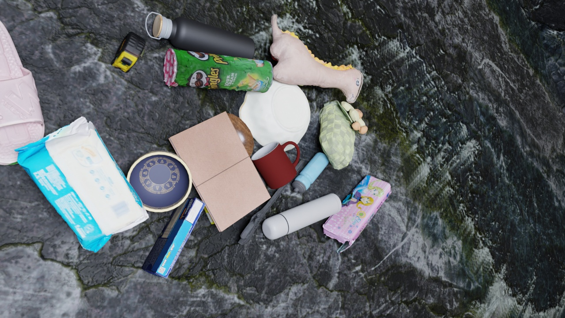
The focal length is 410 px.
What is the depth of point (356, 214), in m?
1.05
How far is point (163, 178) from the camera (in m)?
0.72
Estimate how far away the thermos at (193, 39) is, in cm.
83.8
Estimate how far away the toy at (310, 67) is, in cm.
97.2
